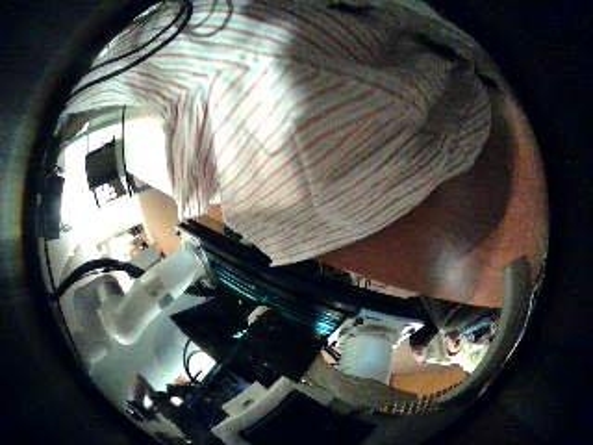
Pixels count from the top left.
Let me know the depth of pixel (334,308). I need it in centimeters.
21.0 centimeters

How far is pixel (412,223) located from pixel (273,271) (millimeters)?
222 millimeters

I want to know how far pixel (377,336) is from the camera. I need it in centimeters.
16.7 centimeters

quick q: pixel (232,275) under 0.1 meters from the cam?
no

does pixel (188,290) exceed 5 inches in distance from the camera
yes

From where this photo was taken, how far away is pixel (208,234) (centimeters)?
31.0 centimeters

